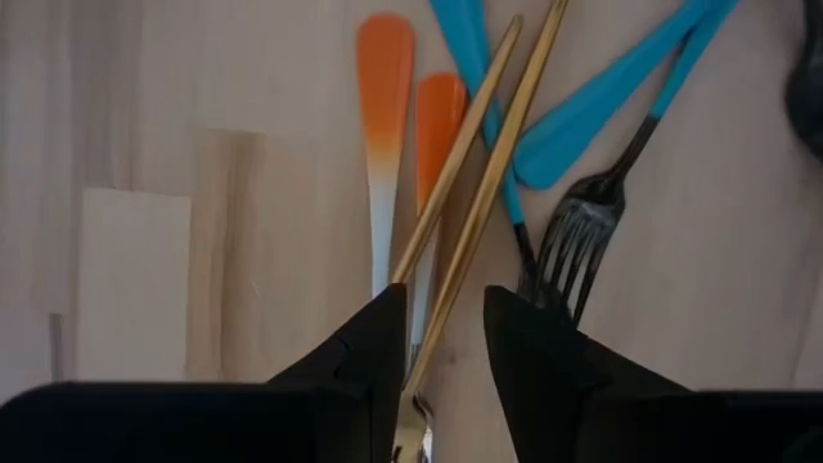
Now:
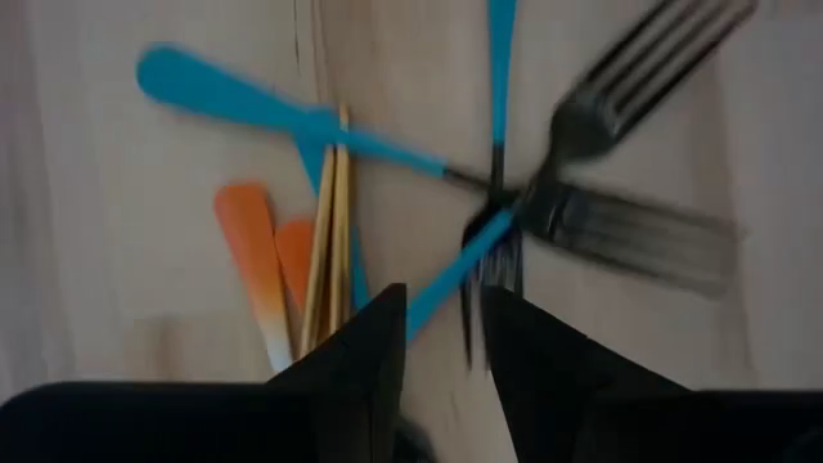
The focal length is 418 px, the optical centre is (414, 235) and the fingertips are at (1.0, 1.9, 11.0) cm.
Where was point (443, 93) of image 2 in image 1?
out of view
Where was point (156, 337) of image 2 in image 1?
[231, 156]
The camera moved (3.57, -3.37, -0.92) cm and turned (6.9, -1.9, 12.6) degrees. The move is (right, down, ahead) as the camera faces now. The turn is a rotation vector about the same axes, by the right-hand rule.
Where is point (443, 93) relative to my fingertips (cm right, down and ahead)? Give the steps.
Match in image 1: out of view, so can't triangulate
Depth ≈ 14.7 cm
Right of the camera = (x − centre x) × depth ÷ focal length = (443 − 414) × 14.7 ÷ 418 = 1.0 cm
Down from the camera = (y − centre y) × depth ÷ focal length = (93 − 235) × 14.7 ÷ 418 = -5.0 cm
Offset = (right, down, depth) − fingertips = (1.0, -5.0, 14.7) − (1.0, 1.9, 11.0) = (0.0, -6.9, 3.7) cm
Is that point where the fingertips would close? no
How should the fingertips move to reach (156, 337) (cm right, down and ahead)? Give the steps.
Match in image 1: (231, 156)
Lens distortion: small
Without the rotation = (231, 156) rotated by (-6.9, 1.9, -12.6) degrees = (242, 247)
Disparity in y = 247 − 337 = -90 px
Pixels from centre = 247 − 235 = 12 px
Depth = (focal length × move down − pixels from centre × move ahead) ÷ disparity = (418 × (-3.37) − 12 × (-0.92)) ÷ (-90) = (-1408.66 − (-11.04)) ÷ (-90) = -1397.62 ÷ (-90) = 15.5 cm
Right of the camera = (x − centre x) × depth ÷ focal length = (156 − 414) × 15.5 ÷ 418 = -9.6 cm
Down from the camera = (y − centre y) × depth ÷ focal length = (337 − 235) × 15.5 ÷ 418 = 3.8 cm
Offset = (right, down, depth) − fingertips = (-9.6, 3.8, 15.5) − (1.0, 1.9, 11.0) = (-10.6, 1.9, 4.5) cm
Is that point where the fingertips would close? no
